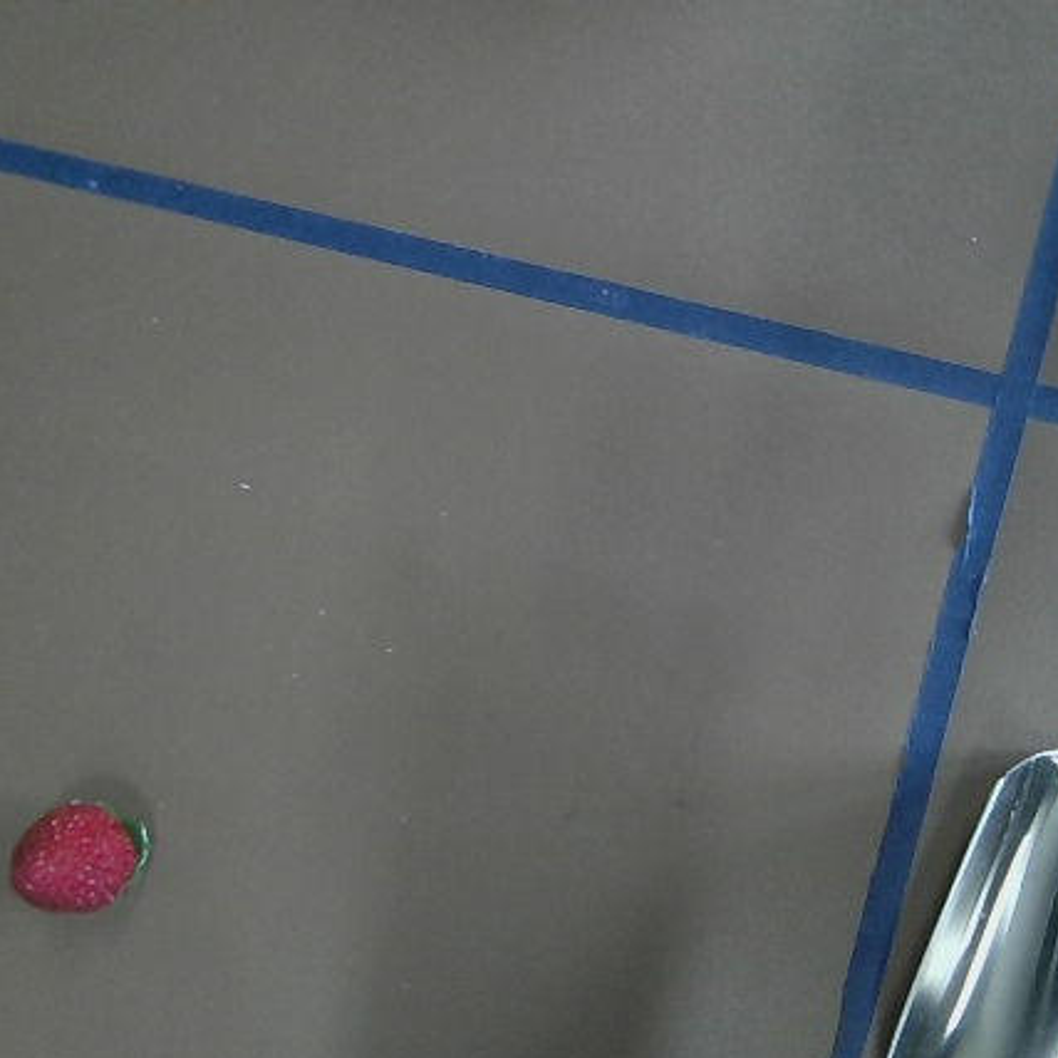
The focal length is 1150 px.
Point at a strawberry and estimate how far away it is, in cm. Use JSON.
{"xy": [80, 856], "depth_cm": 32.0}
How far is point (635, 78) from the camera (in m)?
0.343
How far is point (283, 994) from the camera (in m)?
0.336
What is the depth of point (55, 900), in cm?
31.8
